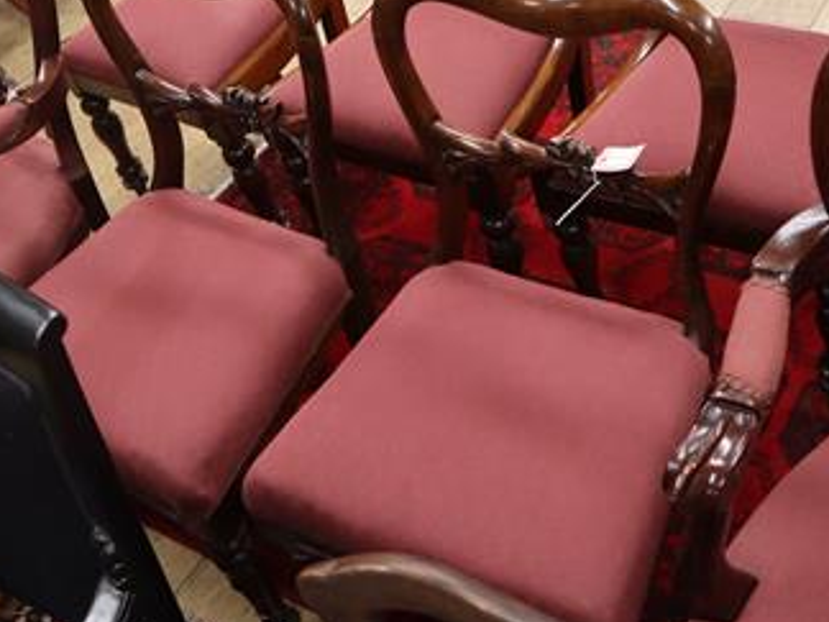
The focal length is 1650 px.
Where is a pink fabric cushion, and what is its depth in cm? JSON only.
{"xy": [495, 438], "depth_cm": 174.1}
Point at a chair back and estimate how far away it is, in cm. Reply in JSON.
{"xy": [556, 21], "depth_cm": 169.4}
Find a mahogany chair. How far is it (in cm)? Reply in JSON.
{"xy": [203, 285], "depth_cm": 197.4}
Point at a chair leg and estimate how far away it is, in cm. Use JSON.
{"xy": [254, 582], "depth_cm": 194.9}
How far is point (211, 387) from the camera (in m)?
1.865
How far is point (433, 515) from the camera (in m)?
1.690
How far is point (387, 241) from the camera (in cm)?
259.6
